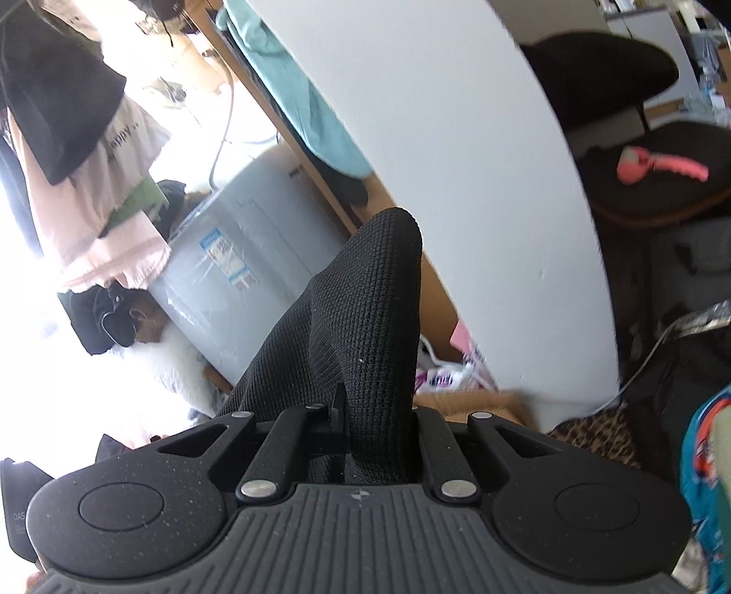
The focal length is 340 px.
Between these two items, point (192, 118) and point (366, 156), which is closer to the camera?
point (366, 156)

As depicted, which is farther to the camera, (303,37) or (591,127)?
(591,127)

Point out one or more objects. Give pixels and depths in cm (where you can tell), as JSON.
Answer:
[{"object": "white wall", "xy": [457, 183], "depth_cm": 38.7}, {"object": "black chair", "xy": [649, 183]}, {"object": "grey appliance", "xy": [247, 274], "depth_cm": 69.4}]

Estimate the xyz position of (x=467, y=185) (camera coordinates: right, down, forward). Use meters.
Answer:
(0.128, -0.154, 0.386)

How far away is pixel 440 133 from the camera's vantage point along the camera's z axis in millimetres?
354

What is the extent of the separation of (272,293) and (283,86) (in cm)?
45.3

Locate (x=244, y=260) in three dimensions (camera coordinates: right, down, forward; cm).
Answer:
(-25.0, -10.6, 68.4)

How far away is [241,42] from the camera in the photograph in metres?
0.516

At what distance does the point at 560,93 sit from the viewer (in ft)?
2.031

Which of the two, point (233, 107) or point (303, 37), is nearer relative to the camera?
point (303, 37)

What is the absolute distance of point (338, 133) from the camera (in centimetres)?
64.2

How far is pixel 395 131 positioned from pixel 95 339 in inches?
41.08

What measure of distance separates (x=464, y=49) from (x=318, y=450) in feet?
1.315

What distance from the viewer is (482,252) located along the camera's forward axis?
0.436m

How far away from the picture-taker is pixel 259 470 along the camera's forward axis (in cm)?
6.2

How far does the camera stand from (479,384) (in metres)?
0.646

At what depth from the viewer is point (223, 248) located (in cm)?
66.4

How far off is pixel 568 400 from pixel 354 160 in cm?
65.4
